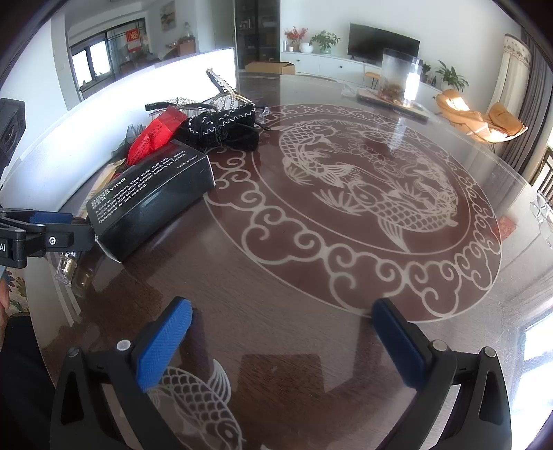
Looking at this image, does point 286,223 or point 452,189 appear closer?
point 286,223

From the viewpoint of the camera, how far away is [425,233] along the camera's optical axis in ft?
0.479

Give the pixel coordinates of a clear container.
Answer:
[399,78]

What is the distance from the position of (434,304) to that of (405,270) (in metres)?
0.033

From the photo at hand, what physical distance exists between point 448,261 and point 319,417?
0.474 feet

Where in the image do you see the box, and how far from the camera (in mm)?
(149,197), 125 mm

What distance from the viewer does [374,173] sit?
0.621 ft

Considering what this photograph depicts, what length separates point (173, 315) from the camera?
0.291 ft

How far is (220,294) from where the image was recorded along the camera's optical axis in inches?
4.71

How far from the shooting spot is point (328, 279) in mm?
125

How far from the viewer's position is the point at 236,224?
0.494 ft

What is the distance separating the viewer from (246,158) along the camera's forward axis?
0.201 metres

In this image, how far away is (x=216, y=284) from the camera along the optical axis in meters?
0.123

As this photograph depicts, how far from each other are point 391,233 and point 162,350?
16.1 cm

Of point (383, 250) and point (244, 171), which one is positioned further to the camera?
point (244, 171)

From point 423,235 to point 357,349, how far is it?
0.107 metres

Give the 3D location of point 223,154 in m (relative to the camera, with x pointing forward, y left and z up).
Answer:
(0.206, 0.060, 0.087)

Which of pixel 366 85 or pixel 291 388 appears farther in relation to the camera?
pixel 366 85

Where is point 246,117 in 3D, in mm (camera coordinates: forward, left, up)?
(183, 33, 117)
